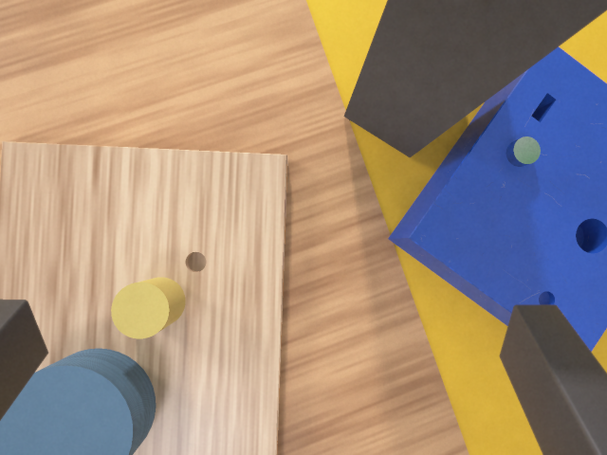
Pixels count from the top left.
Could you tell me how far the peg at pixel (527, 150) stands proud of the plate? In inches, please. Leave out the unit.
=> 0.3
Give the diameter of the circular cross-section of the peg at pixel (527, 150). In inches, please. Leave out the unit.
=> 0.4
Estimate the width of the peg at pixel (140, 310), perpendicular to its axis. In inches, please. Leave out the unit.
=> 0.9
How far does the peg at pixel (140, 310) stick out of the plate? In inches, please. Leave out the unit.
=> 1.1
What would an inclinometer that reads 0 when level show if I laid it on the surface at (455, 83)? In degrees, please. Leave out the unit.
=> 90
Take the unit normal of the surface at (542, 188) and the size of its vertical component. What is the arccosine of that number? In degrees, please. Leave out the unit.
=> 0
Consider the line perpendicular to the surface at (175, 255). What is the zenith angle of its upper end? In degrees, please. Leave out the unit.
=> 0
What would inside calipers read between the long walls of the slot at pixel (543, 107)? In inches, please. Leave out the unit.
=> 0.2
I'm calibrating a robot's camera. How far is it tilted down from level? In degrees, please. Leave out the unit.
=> 88
